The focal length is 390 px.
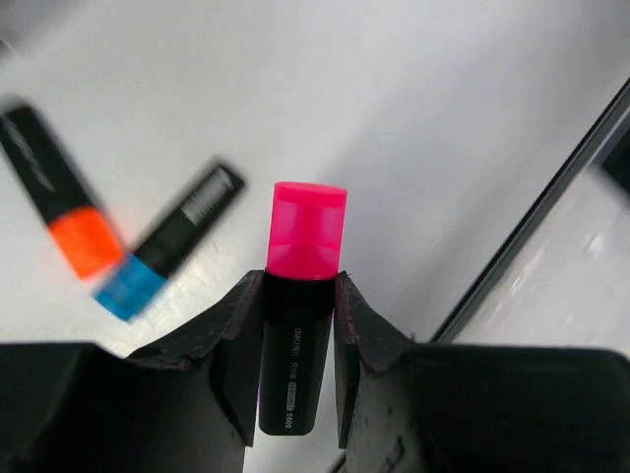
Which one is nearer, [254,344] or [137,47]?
[254,344]

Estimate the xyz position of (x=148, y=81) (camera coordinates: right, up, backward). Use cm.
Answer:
(-10.2, 9.7, -23.4)

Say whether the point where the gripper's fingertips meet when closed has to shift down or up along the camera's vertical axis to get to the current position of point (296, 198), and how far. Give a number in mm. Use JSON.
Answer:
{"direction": "up", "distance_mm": 30}

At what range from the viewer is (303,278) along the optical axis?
0.427 feet

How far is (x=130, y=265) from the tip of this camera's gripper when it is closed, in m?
0.117

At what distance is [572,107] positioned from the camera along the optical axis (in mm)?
282

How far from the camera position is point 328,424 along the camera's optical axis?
0.243 meters

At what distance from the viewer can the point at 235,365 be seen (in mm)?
91

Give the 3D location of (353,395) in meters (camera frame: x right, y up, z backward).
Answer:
(0.007, -0.027, -0.067)

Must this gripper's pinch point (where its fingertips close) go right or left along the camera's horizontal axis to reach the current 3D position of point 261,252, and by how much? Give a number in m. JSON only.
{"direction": "left", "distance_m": 0.027}

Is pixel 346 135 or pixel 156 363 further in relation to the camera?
pixel 346 135

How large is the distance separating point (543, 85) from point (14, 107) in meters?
0.343

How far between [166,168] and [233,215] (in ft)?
0.161

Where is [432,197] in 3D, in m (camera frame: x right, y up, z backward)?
(0.079, 0.029, -0.261)

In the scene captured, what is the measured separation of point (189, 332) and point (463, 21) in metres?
0.287

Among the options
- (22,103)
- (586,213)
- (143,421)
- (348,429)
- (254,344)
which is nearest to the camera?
(143,421)

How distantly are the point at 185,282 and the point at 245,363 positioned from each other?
0.143 m

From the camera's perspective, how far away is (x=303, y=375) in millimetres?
139

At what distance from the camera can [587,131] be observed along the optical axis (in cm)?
28.3

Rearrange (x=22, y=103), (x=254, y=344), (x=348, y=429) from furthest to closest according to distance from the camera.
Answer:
1. (x=22, y=103)
2. (x=254, y=344)
3. (x=348, y=429)

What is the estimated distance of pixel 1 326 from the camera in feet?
0.707

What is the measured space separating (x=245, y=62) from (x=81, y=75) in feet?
0.321

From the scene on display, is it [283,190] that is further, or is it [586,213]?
[586,213]

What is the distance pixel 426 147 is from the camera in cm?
26.2

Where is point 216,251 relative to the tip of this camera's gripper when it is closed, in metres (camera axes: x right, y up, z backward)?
(-0.054, 0.010, -0.087)

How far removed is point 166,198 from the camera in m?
0.233

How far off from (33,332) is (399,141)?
9.86 inches
